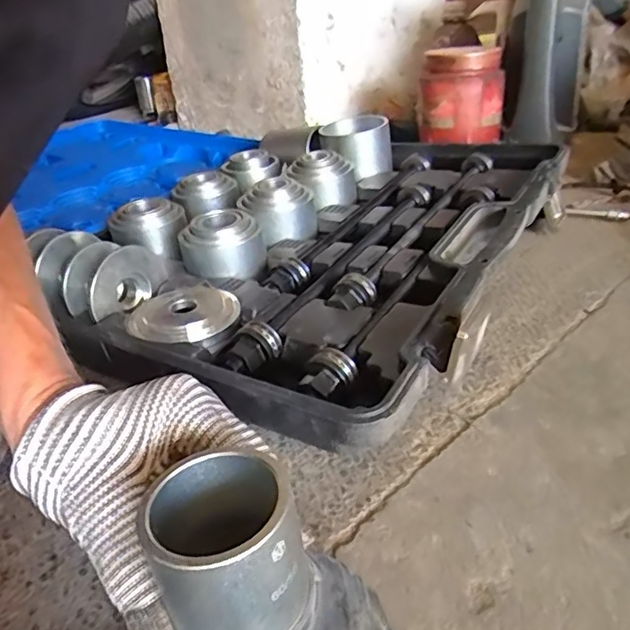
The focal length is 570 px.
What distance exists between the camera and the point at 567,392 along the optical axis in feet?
1.256

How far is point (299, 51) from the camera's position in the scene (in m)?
0.882

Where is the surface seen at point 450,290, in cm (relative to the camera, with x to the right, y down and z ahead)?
(9.8, -1.8, 41.0)

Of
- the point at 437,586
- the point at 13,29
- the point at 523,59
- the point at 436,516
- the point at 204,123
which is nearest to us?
the point at 13,29

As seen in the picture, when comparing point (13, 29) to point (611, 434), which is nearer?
point (13, 29)

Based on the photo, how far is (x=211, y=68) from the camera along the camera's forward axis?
3.451 feet

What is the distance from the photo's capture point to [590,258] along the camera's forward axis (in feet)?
1.787

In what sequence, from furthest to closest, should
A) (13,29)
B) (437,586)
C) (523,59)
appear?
1. (523,59)
2. (437,586)
3. (13,29)

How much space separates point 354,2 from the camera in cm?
91.4

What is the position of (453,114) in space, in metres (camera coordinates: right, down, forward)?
(0.187, -0.270, 0.760)

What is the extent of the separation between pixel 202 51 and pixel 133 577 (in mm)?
1023

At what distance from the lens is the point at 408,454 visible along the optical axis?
0.344 meters

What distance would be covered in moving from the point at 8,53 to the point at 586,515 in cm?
32.4

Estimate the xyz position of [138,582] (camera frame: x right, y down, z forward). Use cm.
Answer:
(-7.1, 10.8, 22.8)

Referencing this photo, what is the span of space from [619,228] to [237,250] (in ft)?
1.308

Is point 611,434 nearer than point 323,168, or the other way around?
point 611,434

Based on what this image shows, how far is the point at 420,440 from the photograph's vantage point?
0.355 meters

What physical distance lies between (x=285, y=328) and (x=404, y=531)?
17.1 centimetres

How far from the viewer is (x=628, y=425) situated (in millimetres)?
351

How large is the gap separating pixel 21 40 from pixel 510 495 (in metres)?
0.304

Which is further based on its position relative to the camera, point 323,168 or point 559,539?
point 323,168

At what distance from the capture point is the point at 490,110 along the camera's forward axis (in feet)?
2.518

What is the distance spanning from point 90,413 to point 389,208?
0.396 meters
